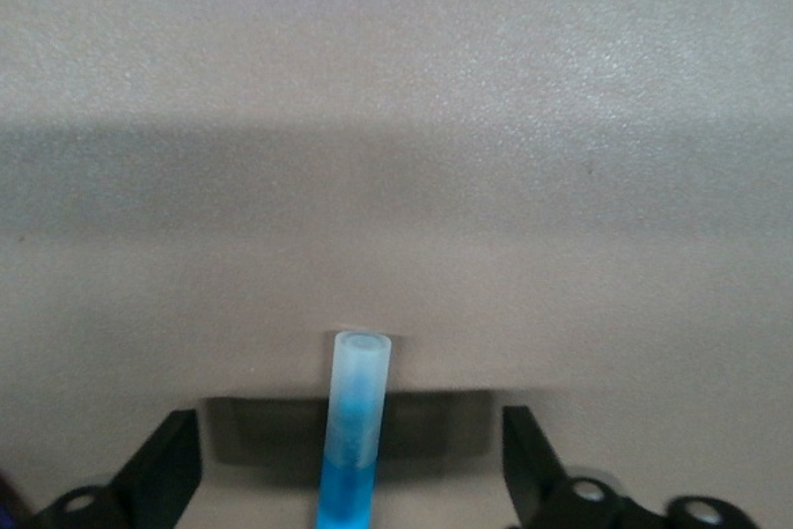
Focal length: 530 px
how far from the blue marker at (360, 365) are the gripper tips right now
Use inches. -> 1.1
